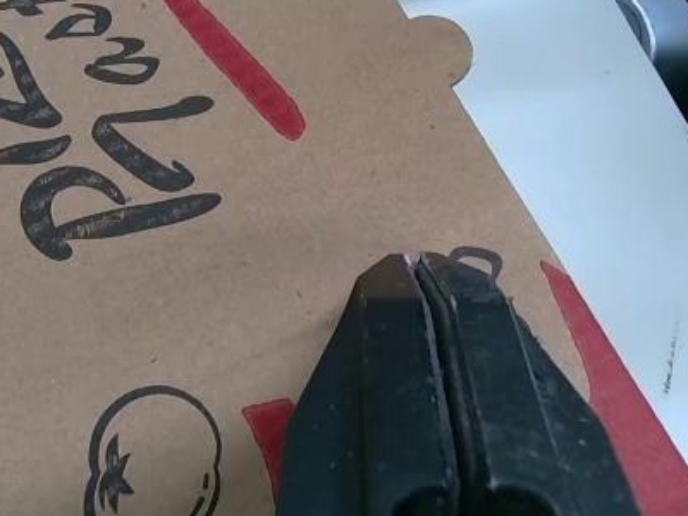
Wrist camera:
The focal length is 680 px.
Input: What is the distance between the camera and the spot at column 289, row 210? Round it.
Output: 0.11 meters.
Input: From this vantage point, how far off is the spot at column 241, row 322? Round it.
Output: 0.10 meters.
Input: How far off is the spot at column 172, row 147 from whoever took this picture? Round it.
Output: 0.11 meters.
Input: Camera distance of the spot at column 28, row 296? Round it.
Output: 0.10 meters.
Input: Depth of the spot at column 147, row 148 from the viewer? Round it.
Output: 0.11 meters.
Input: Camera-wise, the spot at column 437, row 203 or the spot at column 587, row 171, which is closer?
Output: The spot at column 437, row 203.
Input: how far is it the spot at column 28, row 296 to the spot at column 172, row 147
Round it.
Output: 0.03 meters.
